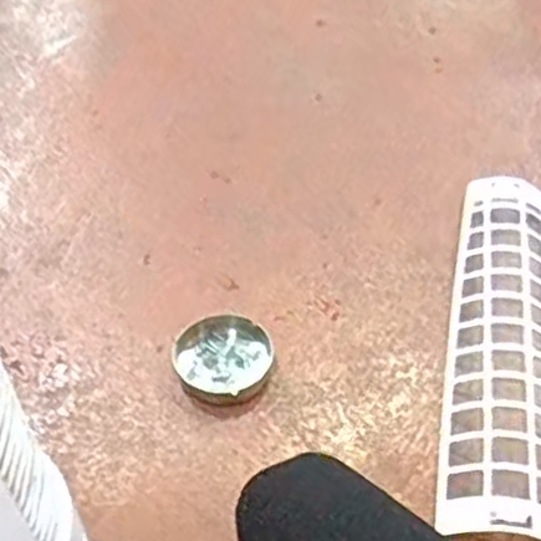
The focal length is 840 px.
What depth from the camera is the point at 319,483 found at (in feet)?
2.19

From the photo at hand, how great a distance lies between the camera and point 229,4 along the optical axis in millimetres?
1579

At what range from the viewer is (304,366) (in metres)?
1.03

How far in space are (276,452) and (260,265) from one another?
0.29m

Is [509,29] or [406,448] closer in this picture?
[406,448]

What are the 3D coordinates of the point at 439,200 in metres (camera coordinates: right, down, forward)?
(0.236, -0.095, 1.206)

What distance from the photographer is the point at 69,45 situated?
149.3 centimetres

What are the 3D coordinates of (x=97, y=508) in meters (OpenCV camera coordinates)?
(-0.191, 0.263, 0.898)

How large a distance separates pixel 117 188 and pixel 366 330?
43.7 centimetres

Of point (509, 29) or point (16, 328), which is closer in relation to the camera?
point (16, 328)

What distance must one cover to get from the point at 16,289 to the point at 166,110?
0.42 m

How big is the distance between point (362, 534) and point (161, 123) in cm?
86.2

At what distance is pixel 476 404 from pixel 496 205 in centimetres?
32.4

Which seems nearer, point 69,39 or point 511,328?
point 511,328

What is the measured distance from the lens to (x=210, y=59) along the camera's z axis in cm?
146.7

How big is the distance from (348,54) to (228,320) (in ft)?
2.07

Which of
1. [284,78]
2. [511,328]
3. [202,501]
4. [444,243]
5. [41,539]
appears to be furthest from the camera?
[284,78]

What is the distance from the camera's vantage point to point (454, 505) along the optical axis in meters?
0.88

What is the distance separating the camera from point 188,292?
1114 millimetres

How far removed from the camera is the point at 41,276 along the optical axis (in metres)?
1.13

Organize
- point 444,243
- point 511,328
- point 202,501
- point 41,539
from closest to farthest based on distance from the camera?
point 41,539 < point 202,501 < point 511,328 < point 444,243

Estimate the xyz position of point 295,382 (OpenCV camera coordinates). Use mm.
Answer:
(30, 136, 1010)

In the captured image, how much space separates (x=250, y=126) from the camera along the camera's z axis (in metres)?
1.34
